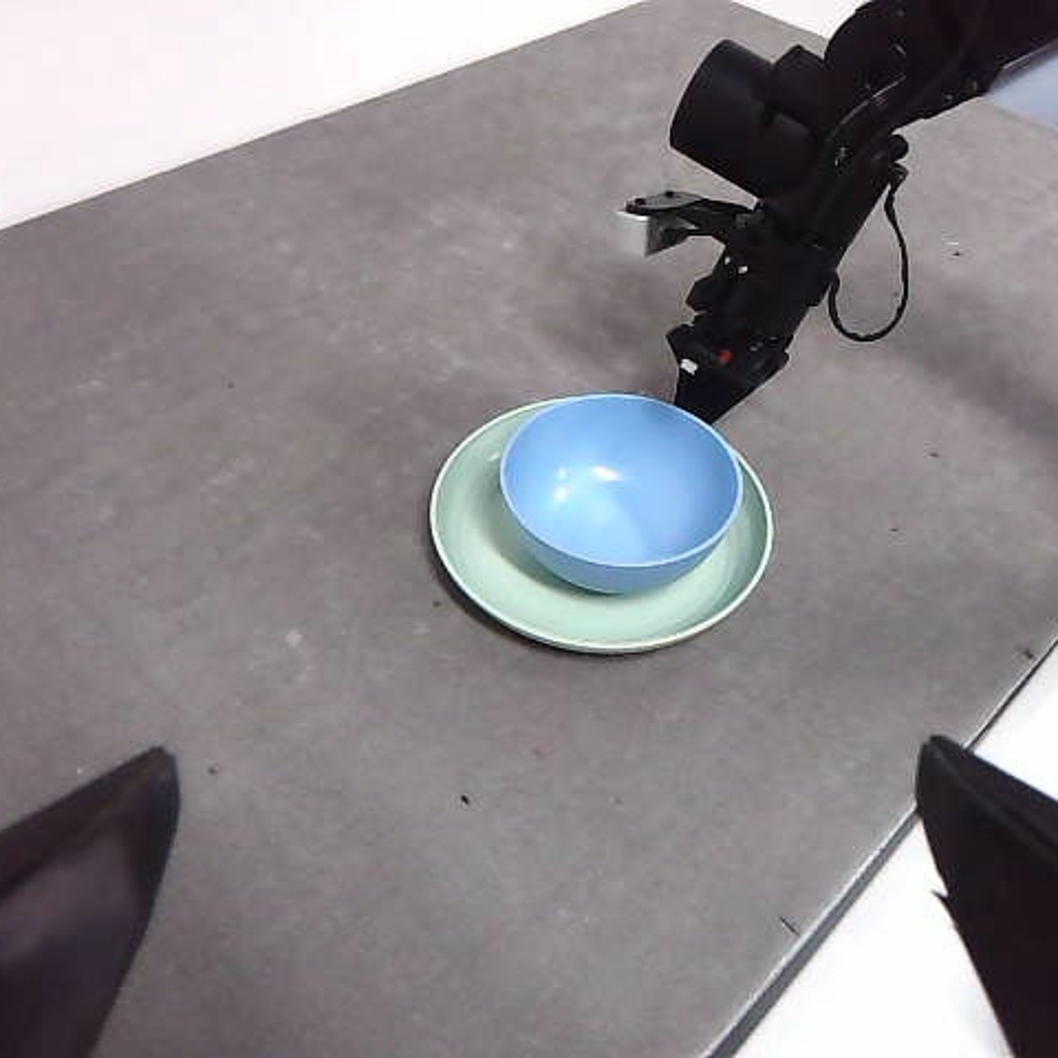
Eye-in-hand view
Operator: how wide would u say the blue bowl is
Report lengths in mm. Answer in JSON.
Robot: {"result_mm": 136}
